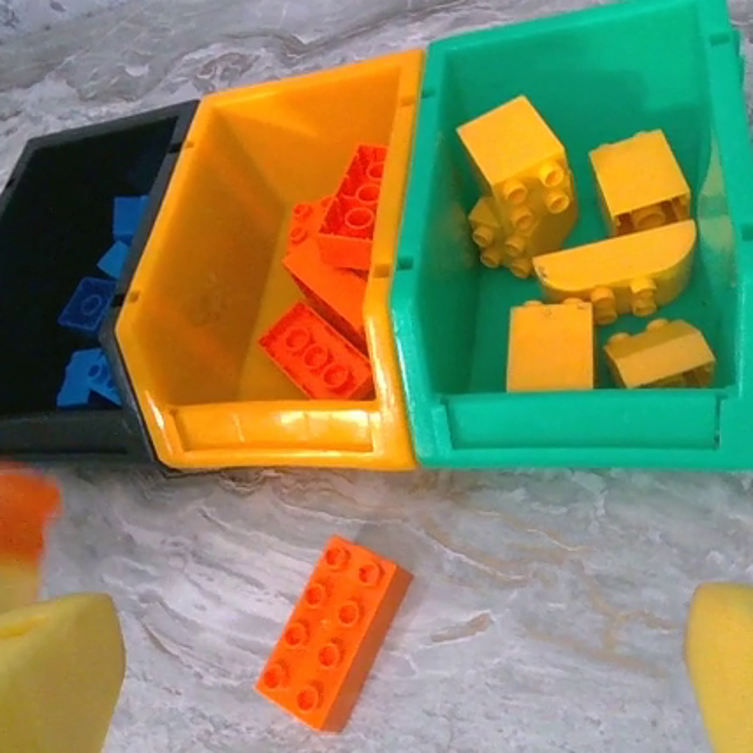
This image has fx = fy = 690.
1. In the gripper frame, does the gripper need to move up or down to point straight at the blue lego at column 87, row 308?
Down
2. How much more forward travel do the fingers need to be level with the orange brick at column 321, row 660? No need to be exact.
11 cm
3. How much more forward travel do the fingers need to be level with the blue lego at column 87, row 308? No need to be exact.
30 cm
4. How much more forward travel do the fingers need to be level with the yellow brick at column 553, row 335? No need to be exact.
17 cm
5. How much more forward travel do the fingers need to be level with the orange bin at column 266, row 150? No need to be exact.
30 cm
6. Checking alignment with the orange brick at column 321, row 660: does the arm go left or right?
Left
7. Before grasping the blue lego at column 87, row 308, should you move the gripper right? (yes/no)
No
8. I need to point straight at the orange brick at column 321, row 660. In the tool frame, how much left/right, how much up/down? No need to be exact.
3 cm to the left / 13 cm down
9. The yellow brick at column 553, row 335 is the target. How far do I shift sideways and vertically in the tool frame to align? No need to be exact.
6 cm to the right / 3 cm down
